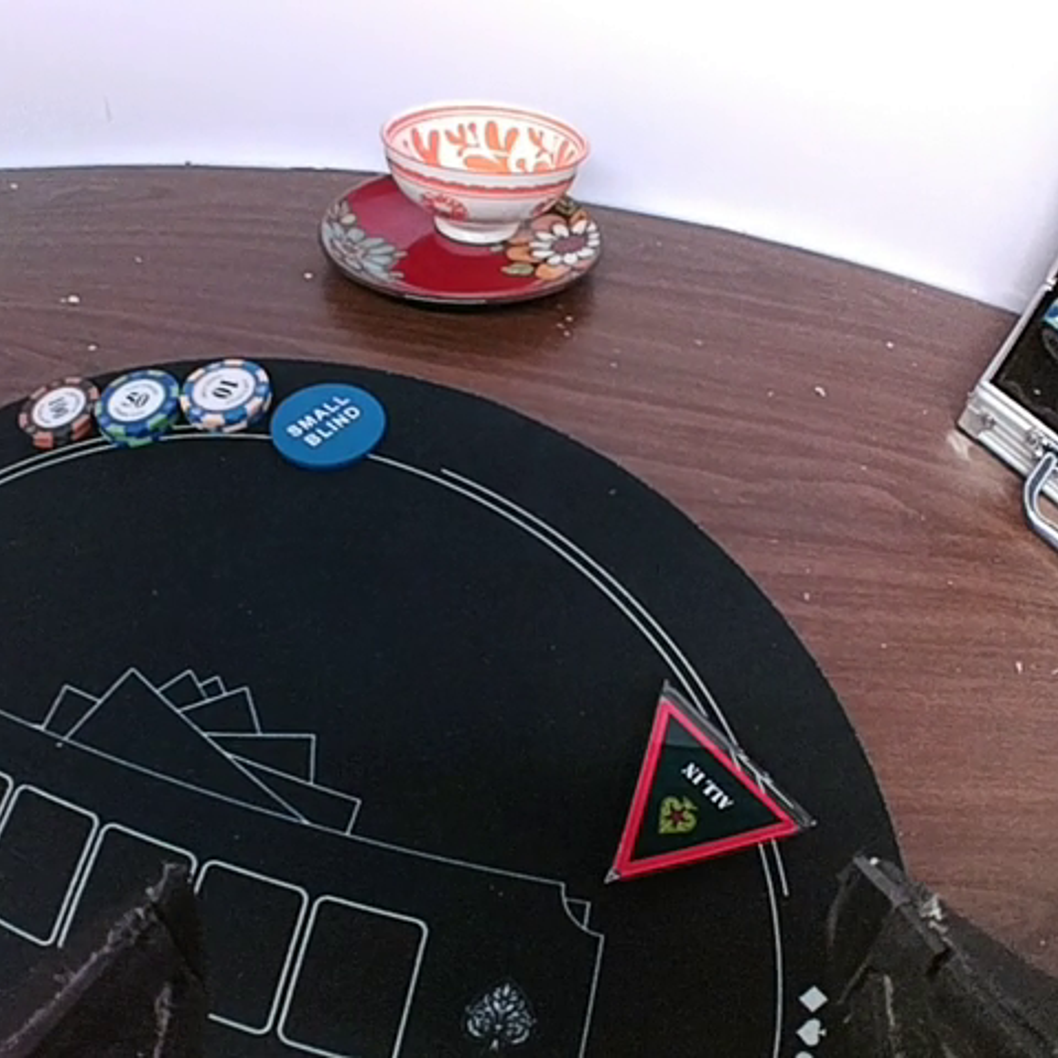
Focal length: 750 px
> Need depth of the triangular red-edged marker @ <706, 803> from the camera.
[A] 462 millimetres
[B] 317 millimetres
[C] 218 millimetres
C
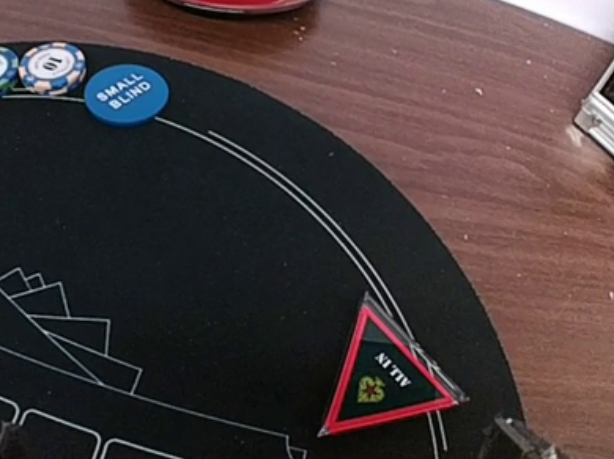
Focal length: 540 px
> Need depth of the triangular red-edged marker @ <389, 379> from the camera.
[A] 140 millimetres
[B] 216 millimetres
B
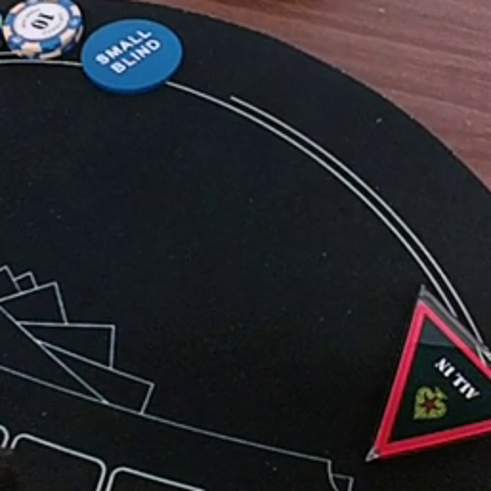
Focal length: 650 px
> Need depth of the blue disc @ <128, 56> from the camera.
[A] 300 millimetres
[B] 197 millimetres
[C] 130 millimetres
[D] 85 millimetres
A
